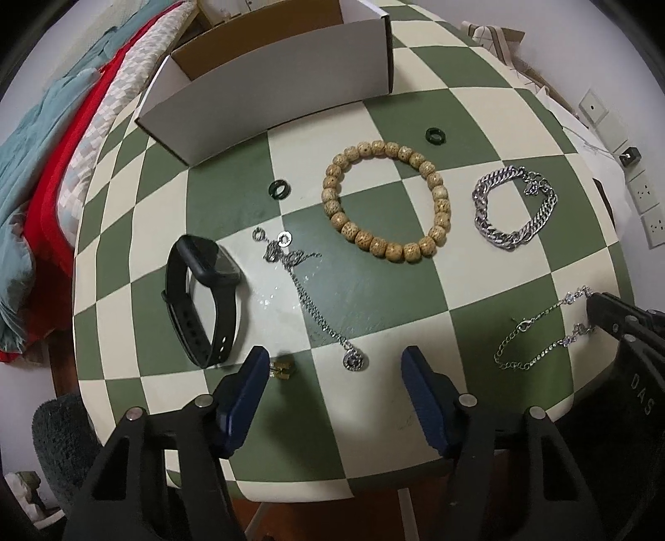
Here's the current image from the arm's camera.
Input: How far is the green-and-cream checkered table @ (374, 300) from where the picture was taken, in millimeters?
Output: approx. 131 mm
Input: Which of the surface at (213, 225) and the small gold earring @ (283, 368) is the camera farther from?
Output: the surface at (213, 225)
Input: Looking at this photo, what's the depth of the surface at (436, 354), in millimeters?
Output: approx. 120 mm
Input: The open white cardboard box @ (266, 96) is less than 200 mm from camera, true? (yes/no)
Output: yes
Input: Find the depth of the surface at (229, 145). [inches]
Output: approx. 7 in
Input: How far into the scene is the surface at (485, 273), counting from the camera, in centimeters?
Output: approx. 12 cm
